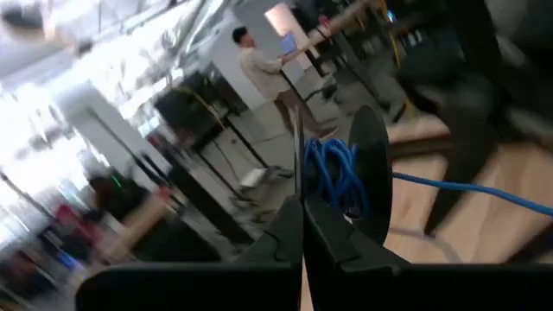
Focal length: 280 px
In the real scene, the small blue coil at (333, 176) and pixel (516, 209) are separated by 0.465 m, point to point.
The scene depth at the small blue coil at (333, 176) is 0.136 m.
Seen from the camera, pixel (490, 86) lies at a depth of 0.166 m.
The depth of pixel (282, 112) minus the depth of pixel (470, 238) comes out to 2.951 m.
The range offset of pixel (200, 87) beyond pixel (524, 216) is 2.278 m.
